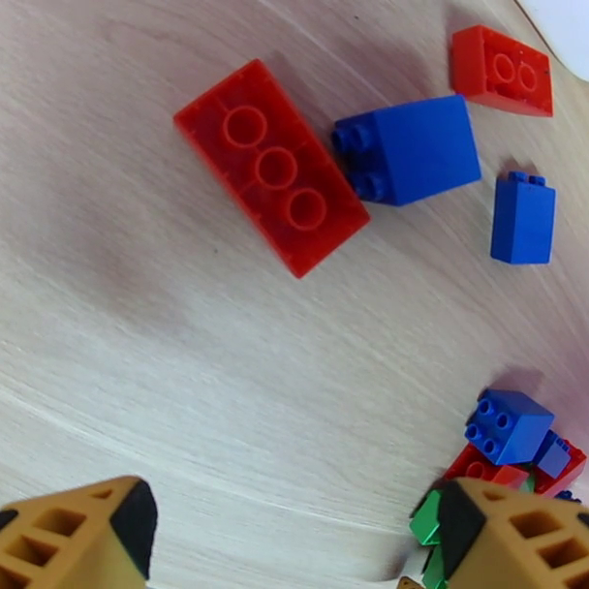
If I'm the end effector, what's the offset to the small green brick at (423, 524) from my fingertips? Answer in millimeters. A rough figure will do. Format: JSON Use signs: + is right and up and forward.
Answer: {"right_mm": 76, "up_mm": -128, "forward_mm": 65}
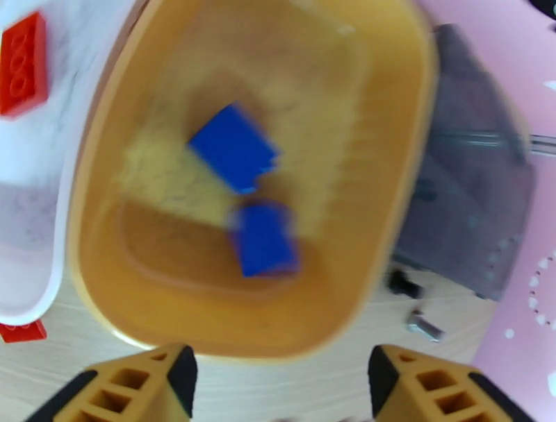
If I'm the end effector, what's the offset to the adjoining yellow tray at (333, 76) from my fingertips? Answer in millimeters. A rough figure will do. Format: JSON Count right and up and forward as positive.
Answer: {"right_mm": 37, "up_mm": 87, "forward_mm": 161}
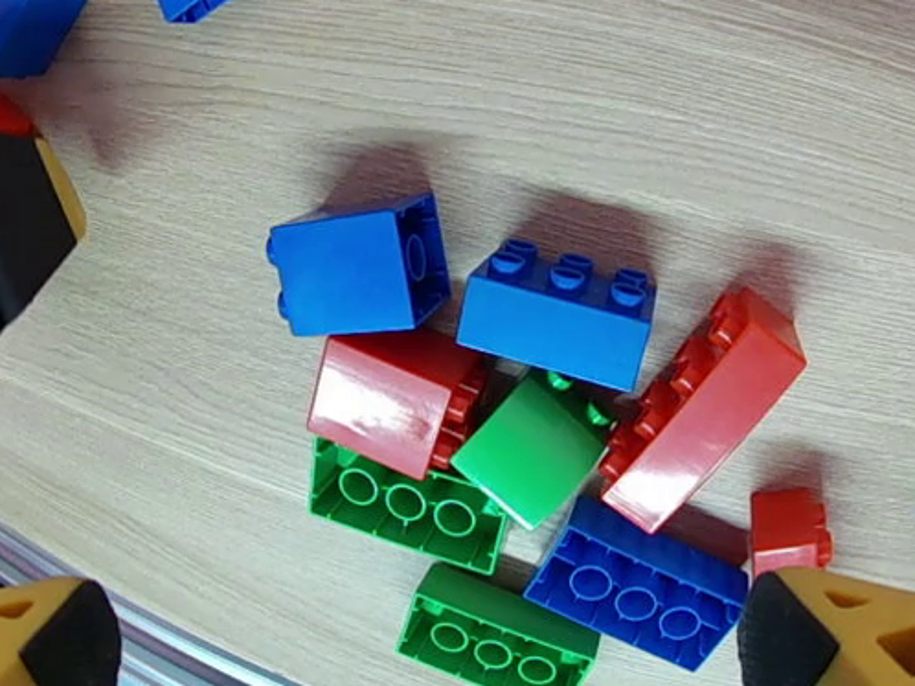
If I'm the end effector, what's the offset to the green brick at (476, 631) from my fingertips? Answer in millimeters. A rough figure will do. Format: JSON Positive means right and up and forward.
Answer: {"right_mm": 17, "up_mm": -136, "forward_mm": 91}
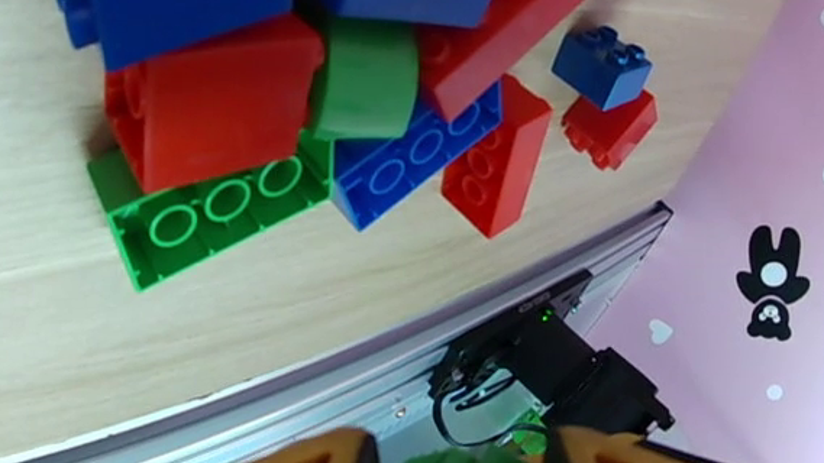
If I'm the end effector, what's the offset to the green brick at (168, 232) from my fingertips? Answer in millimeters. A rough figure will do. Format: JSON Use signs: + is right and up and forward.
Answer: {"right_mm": -73, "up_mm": 4, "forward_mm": 56}
